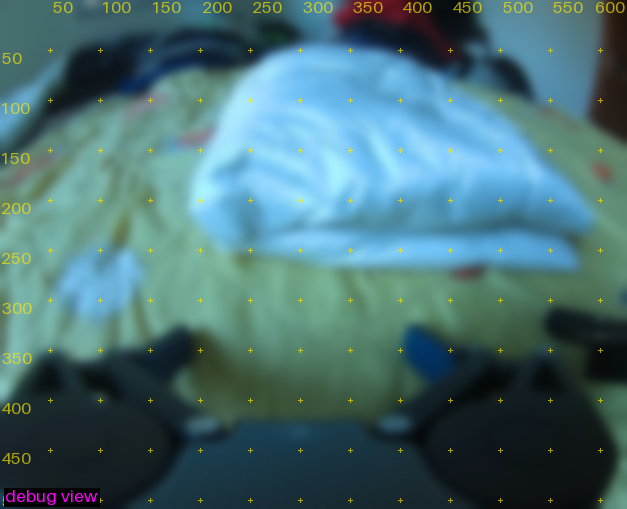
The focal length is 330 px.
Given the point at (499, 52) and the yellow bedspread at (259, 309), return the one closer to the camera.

the yellow bedspread at (259, 309)

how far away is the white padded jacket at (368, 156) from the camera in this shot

14.5 cm

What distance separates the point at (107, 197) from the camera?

23.2 cm

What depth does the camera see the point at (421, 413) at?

6.5 cm

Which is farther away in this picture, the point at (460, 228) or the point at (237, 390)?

the point at (460, 228)

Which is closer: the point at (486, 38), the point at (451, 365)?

the point at (451, 365)

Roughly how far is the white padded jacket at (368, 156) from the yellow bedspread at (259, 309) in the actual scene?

9.1 cm

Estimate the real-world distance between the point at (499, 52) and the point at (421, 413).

235.9 cm

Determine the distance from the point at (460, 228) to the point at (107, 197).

26.3 cm

